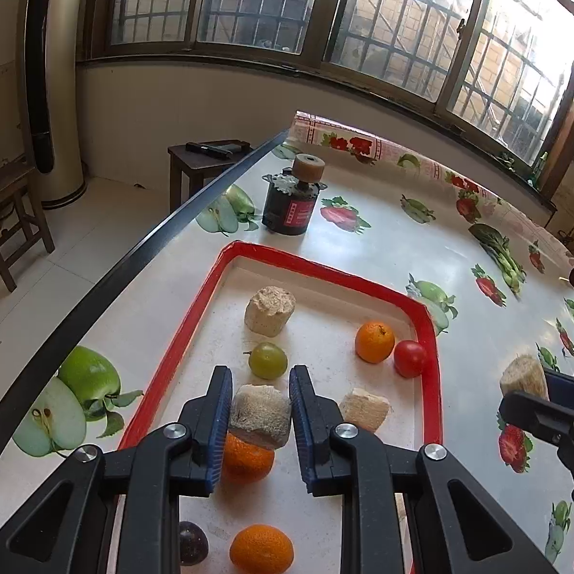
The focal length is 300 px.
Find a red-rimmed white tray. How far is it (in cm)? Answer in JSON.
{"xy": [226, 267], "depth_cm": 26.5}
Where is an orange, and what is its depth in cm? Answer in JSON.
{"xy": [248, 456], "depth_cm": 14.6}
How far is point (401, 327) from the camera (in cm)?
26.8
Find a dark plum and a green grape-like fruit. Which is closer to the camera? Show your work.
Dark plum: pixel (193, 543), depth ≈ 11.3 cm
Green grape-like fruit: pixel (268, 360), depth ≈ 20.0 cm
Comparison: 11.3 < 20.0
Answer: dark plum
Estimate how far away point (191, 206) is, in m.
0.325
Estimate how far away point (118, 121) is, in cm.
136.8
